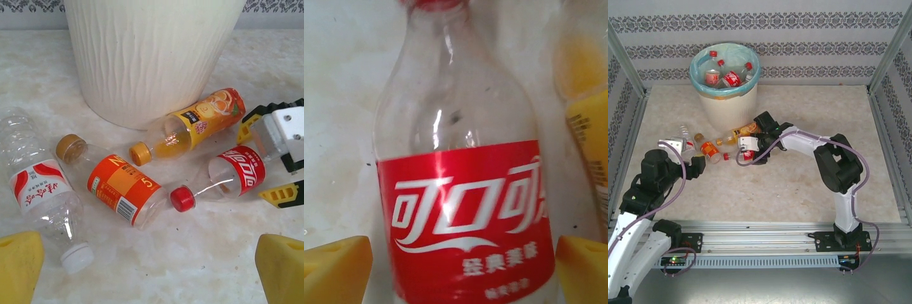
please estimate depth for pixel (569,214)
Give it in millimetres. Leave out the unit.
144

What's the camera depth reading for the red-labelled cola bottle at pixel (463,209) in millimetres? Leave out the unit.
69

I'd like to know the distance between pixel (597,79) and the red-labelled cola bottle at pixel (463,209). Give it in millimetres. Leave out the unit.
89

